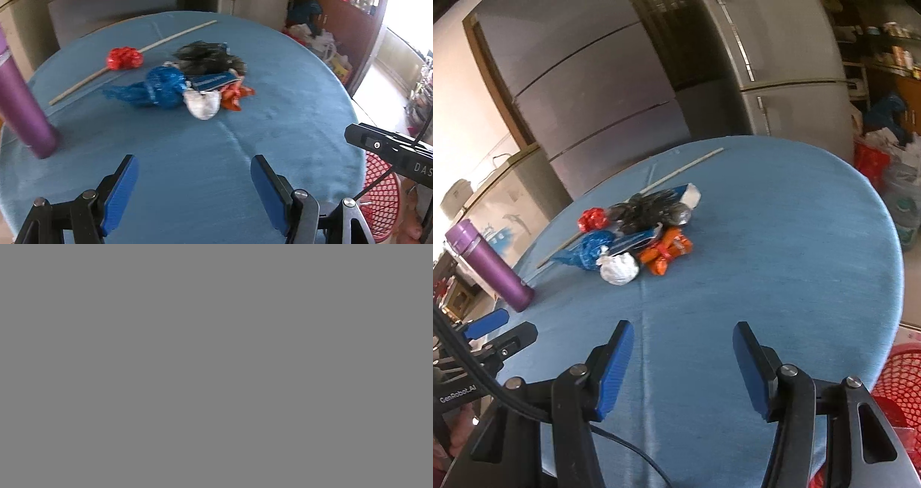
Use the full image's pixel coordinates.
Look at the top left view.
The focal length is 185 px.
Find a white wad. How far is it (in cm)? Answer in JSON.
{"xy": [202, 104], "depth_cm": 24.7}
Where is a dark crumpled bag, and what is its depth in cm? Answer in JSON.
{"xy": [209, 58], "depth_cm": 30.1}
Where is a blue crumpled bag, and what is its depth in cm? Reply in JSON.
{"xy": [161, 91], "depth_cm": 25.7}
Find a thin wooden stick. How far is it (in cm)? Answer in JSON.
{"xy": [162, 41], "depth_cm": 46.2}
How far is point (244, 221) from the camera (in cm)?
17.4
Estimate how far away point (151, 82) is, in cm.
25.9
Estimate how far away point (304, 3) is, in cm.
121.7
